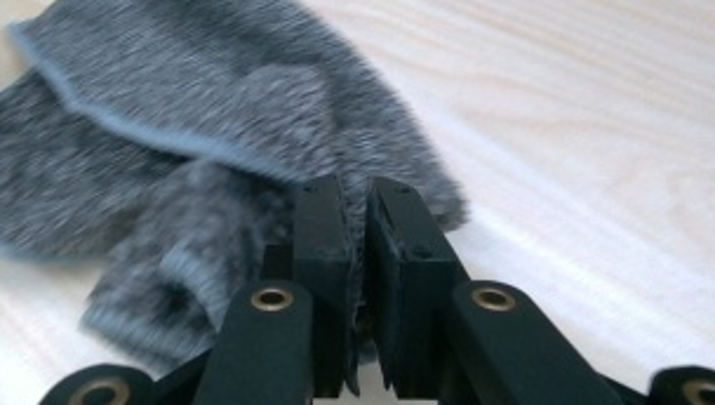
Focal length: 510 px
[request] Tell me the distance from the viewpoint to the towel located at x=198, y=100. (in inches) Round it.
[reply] 8
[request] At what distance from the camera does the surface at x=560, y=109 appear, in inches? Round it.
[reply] 8
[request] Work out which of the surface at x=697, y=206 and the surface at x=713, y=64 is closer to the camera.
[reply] surface at x=697, y=206
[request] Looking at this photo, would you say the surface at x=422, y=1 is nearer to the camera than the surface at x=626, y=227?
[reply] No
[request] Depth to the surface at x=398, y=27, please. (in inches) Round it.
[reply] 9
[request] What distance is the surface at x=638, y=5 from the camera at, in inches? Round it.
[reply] 9
